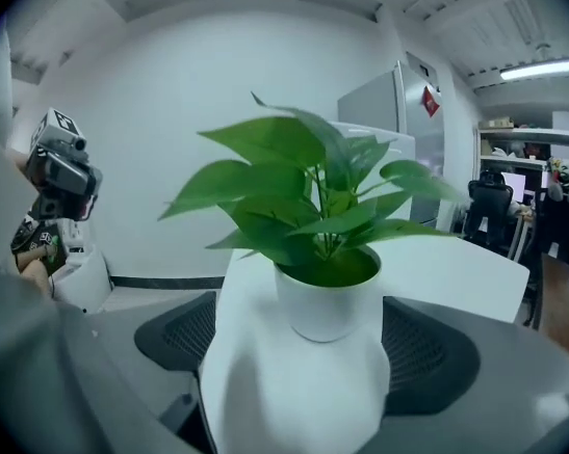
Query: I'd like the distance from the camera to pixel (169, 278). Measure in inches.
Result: 51.0 inches.
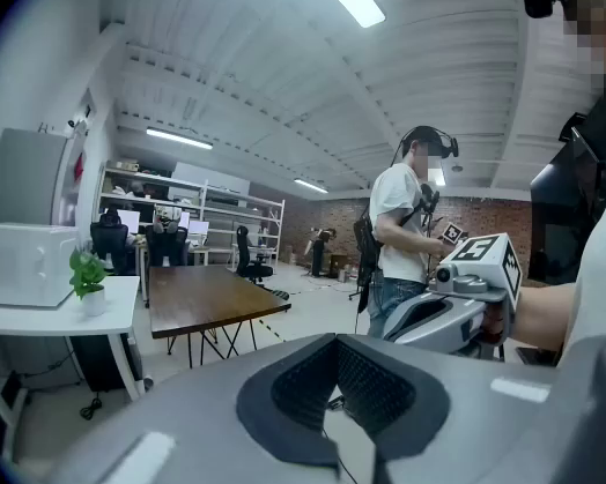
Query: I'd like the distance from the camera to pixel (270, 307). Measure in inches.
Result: 32.0 inches.
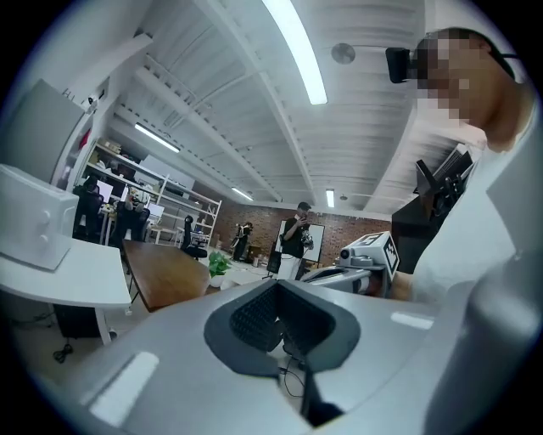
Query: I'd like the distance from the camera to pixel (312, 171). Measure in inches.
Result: 119.0 inches.
